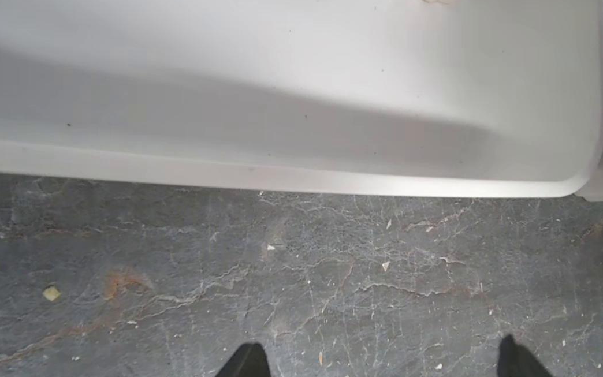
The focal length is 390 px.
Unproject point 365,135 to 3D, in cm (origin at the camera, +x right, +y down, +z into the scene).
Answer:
(4.0, -3.0, 24.8)

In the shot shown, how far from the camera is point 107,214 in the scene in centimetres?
17.4

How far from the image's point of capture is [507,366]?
85mm

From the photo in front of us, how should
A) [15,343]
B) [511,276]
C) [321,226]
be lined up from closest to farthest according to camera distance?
[15,343] < [321,226] < [511,276]

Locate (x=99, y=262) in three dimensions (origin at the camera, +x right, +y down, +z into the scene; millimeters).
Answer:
(-90, 31, 169)

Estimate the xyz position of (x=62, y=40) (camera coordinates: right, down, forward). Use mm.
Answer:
(-103, -59, 169)

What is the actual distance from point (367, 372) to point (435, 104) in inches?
6.64

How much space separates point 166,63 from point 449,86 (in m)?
0.178

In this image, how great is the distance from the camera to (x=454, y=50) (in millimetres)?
264

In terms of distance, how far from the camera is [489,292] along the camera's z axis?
29.2 centimetres

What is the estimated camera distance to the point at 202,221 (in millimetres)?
197

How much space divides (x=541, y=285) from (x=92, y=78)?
347 mm

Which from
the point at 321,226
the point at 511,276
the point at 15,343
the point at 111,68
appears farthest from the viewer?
the point at 511,276

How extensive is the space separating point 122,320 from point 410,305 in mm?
183

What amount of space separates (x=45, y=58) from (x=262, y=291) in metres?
0.142

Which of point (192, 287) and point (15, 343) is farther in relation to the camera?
point (192, 287)

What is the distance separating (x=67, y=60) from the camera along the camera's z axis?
169 mm

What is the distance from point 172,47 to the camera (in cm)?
19.5

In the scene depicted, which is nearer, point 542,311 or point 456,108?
point 456,108

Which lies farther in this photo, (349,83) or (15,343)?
(349,83)

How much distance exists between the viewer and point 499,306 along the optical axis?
296 millimetres

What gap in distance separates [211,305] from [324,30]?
0.161 metres

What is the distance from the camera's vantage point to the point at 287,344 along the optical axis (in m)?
0.213
